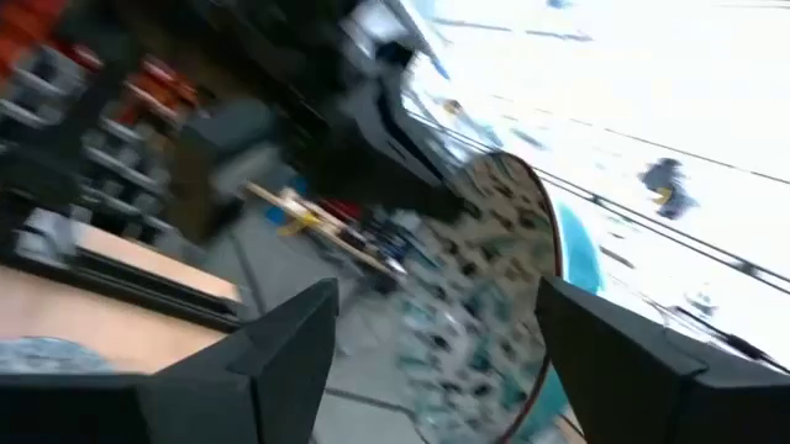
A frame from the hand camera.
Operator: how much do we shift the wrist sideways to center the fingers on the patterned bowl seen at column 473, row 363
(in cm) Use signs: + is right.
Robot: 2.3
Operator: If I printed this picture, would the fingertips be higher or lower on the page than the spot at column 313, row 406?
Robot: higher
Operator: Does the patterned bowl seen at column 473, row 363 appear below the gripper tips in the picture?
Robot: yes
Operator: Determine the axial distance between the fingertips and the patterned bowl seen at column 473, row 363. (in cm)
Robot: 4.6
